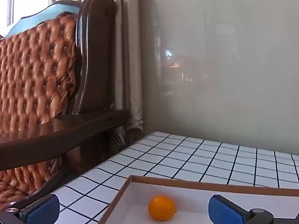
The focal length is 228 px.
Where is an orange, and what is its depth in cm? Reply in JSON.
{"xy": [161, 207], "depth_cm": 26.7}
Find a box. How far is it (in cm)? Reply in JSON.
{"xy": [226, 188], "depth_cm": 26.6}
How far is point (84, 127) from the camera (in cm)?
47.5
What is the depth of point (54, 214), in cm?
12.0
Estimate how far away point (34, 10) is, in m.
0.977
